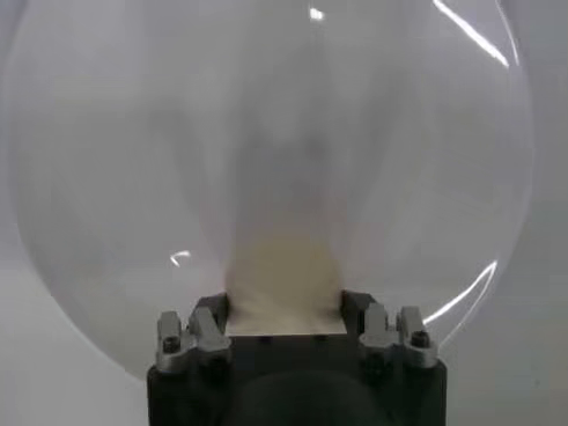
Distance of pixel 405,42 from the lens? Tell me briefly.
Maybe 24.3 cm.

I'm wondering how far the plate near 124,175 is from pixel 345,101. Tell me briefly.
Approximately 14.7 cm.

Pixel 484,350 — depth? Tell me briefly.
Close to 27.6 cm.

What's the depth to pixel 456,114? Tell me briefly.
Somewhere near 25.0 cm.

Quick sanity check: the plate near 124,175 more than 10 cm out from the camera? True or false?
true

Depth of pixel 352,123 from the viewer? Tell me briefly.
About 24.9 cm.

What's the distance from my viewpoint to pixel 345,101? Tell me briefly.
Estimated at 24.7 cm.

